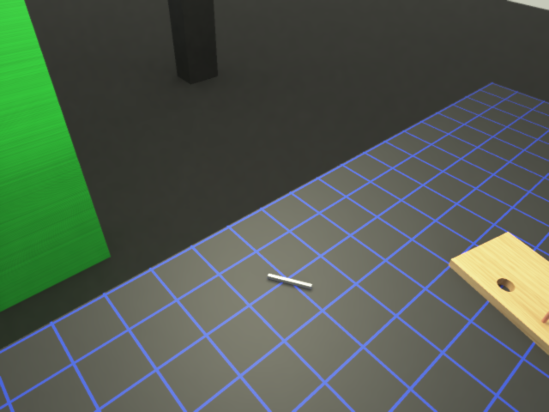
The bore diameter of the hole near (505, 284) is 20mm.
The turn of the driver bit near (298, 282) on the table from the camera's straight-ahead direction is 76 degrees.
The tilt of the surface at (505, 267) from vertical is 90 degrees.
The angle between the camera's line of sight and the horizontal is 41 degrees.
